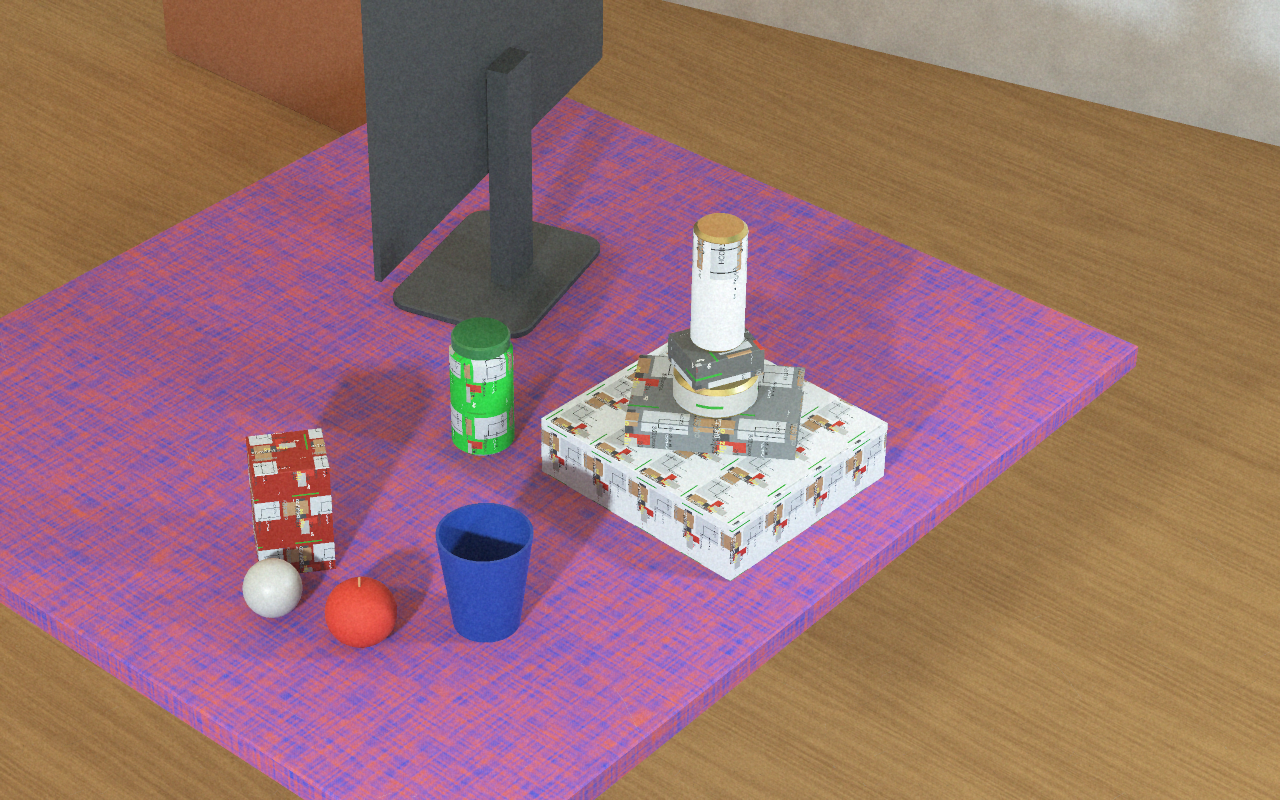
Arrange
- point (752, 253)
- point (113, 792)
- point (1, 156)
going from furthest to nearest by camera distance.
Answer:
point (1, 156) → point (113, 792) → point (752, 253)

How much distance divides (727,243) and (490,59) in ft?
1.475

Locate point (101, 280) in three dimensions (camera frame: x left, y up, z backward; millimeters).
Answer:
(605, 134, -3201)

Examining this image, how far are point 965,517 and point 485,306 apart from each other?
1.189m

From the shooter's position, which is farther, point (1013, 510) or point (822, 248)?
point (1013, 510)

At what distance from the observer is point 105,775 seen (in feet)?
11.981

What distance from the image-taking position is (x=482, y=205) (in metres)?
3.341

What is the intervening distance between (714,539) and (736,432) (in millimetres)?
117

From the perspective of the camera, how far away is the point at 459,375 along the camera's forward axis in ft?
9.462

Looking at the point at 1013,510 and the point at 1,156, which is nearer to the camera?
the point at 1013,510

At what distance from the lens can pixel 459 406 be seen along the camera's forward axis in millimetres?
2907

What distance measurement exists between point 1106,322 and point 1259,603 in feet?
2.321

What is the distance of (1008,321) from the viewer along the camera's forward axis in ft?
10.352

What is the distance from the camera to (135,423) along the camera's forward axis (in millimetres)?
2980

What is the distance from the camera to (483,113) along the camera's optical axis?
305.8 cm

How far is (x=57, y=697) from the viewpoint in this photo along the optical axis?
12.377 ft

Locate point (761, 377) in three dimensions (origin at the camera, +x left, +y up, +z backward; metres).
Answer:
(-0.123, 0.023, -2.888)
